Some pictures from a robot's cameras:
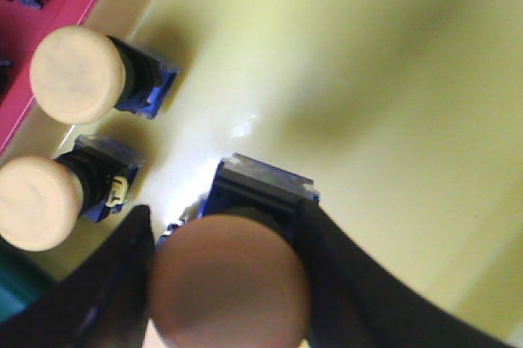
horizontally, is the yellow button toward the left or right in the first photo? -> left
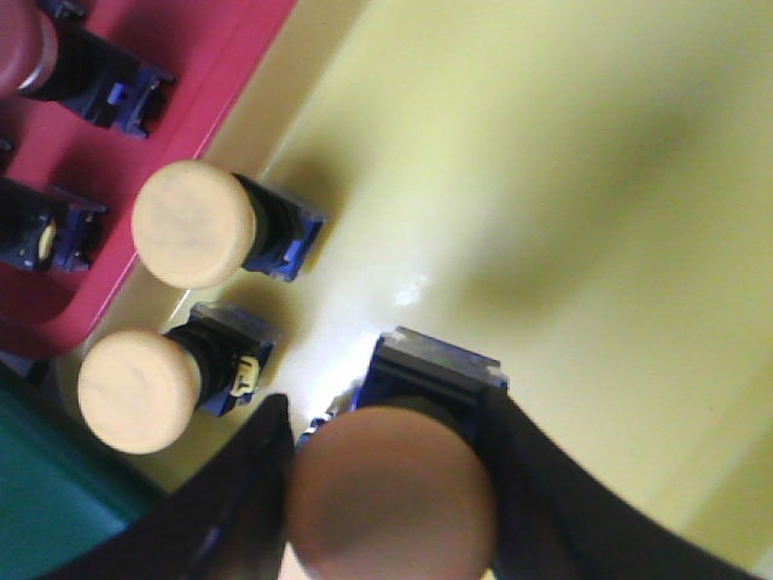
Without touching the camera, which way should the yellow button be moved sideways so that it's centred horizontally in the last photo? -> right
